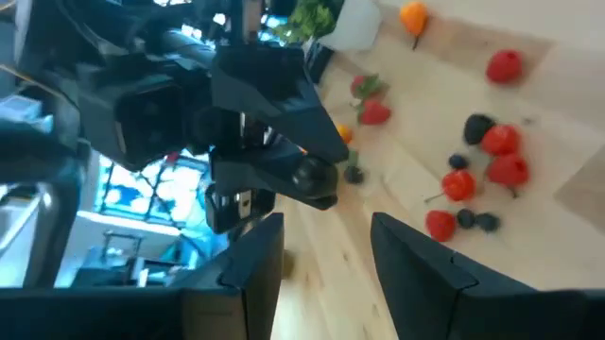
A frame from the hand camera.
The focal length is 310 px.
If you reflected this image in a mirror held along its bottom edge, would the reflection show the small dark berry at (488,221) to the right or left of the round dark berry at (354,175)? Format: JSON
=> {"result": "right"}
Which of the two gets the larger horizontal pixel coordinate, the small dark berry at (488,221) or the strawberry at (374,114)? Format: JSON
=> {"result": "the small dark berry"}
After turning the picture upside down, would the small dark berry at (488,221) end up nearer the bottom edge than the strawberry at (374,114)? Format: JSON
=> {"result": "no"}
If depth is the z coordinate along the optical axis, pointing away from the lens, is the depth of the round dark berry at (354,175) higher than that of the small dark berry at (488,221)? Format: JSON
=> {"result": "yes"}
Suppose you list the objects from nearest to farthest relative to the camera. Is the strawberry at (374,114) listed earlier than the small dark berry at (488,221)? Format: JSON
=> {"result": "no"}
